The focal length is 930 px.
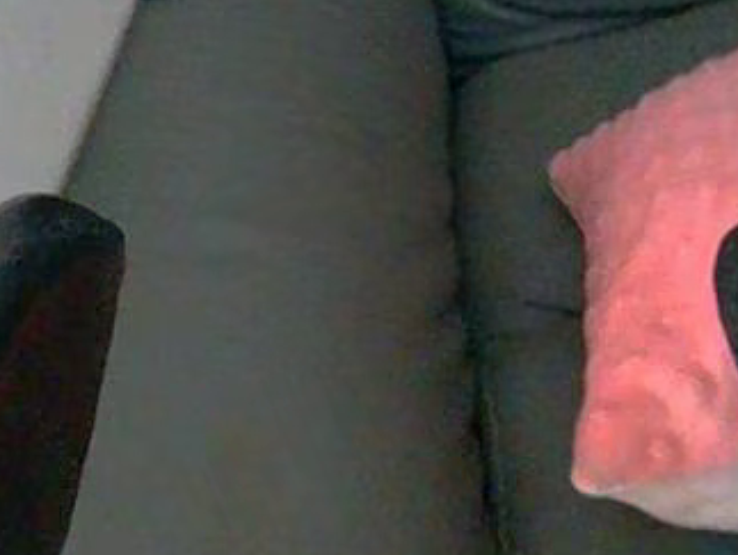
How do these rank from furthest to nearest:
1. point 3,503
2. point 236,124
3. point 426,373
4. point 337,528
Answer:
point 236,124 > point 426,373 > point 337,528 > point 3,503

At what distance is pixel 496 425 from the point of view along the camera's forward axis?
38.9 centimetres

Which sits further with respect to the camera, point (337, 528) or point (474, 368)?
point (474, 368)

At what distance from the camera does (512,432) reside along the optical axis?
38.2 centimetres

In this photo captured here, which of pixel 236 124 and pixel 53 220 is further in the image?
pixel 236 124

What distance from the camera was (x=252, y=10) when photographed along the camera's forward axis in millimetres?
480

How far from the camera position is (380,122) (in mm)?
444

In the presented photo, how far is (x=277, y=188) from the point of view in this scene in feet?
1.228

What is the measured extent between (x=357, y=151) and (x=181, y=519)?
0.644 ft

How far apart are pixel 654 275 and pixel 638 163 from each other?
0.066 metres

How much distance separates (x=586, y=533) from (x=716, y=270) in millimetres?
247

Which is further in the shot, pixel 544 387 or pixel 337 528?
pixel 544 387

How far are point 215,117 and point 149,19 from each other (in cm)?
11.3

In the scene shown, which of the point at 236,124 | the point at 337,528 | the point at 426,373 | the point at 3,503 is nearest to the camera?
the point at 3,503

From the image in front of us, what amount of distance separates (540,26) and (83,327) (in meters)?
0.563

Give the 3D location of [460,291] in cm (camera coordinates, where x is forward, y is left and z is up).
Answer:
(41.9, -4.1, -0.6)

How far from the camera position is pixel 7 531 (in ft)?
0.242

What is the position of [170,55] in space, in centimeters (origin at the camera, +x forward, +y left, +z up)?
(45.1, 9.9, 11.0)

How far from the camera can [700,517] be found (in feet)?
0.902

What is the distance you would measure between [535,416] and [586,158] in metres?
0.113

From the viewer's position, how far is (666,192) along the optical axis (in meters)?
0.314

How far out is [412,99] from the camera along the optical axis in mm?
489

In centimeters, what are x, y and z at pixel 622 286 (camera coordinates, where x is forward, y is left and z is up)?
(30.1, -8.2, -0.3)
